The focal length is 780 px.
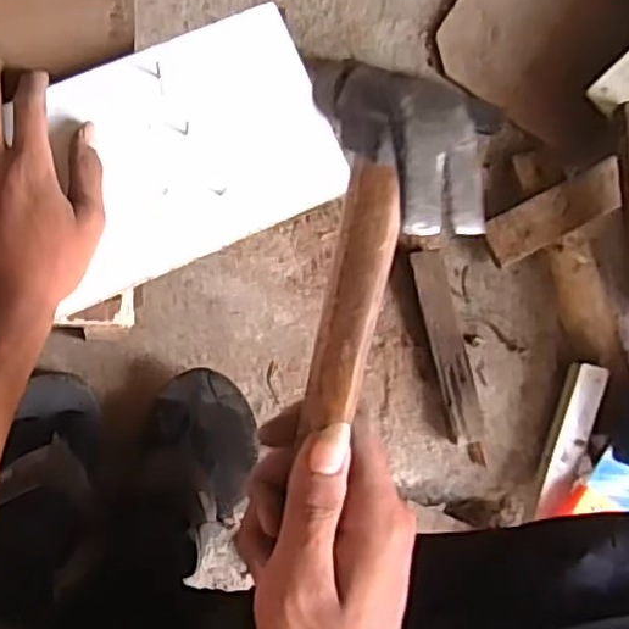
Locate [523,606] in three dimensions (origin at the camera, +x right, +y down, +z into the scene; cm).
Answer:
(12.9, 18.7, 52.7)

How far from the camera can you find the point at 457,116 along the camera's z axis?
247mm

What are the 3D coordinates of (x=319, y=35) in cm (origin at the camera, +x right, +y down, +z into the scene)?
(0.0, -26.9, 76.5)

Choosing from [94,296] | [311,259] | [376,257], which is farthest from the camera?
[311,259]

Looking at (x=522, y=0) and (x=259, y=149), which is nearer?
(x=259, y=149)

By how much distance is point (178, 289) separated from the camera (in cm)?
70.0

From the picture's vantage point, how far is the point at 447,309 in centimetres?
75.4

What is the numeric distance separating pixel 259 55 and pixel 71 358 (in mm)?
324

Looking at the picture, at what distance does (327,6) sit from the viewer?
2.518 feet

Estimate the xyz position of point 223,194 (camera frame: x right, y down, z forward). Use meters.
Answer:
(-0.058, -0.074, 0.478)

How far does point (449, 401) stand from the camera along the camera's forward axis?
755mm

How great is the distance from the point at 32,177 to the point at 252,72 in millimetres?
154

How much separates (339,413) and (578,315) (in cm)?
54.7

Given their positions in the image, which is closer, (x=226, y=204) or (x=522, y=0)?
(x=226, y=204)

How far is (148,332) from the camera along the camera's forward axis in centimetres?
68.9

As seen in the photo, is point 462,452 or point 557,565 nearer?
point 557,565

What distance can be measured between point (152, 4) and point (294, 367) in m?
0.36

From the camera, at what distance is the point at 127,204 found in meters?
0.47

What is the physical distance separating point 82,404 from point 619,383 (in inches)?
19.82

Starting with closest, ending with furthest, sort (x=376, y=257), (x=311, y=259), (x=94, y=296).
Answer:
(x=376, y=257)
(x=94, y=296)
(x=311, y=259)

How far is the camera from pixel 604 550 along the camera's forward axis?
1.654ft

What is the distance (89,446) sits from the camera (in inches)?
25.34

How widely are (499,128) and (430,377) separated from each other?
0.823ft
